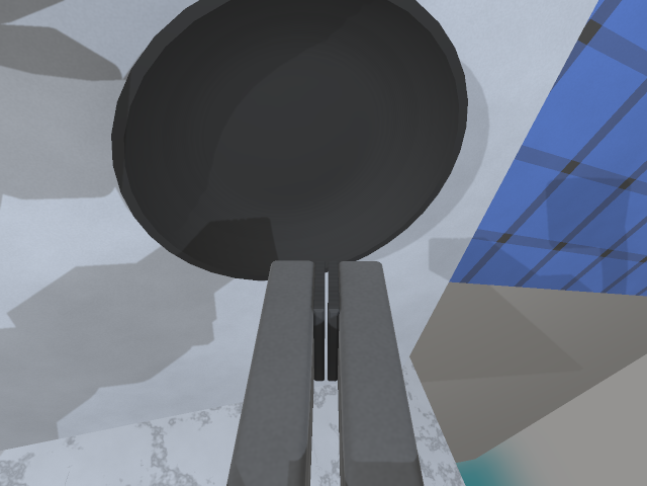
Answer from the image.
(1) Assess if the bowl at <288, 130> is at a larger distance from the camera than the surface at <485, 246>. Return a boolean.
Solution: False
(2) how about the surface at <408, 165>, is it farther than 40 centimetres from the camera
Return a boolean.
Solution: False
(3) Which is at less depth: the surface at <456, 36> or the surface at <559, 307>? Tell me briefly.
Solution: Should be the surface at <456, 36>.
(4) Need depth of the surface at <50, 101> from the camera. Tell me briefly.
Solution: About 11.6 centimetres.
